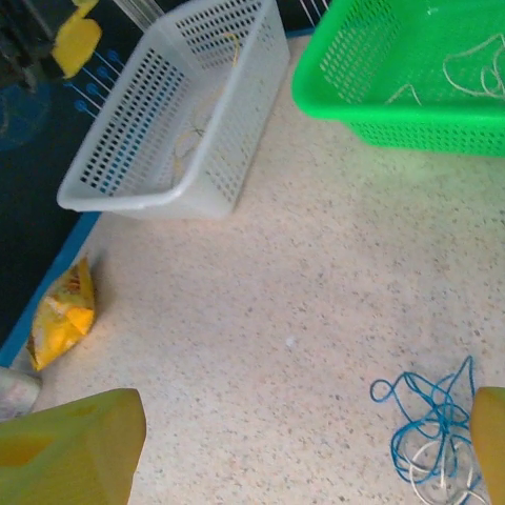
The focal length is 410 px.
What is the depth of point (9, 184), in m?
0.643
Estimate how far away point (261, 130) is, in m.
0.543
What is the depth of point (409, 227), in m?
0.380
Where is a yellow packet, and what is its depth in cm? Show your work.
Position in the image: (62, 310)
Endpoints: (45, 296), (81, 338)
Apparent size = √((81 - 45)² + (338 - 296)²) = 55 px
Physical size ≈ 7.5 cm
Depth = focal length · physical size / apparent size = 410 · 7.5 / 55 = 55.9 cm
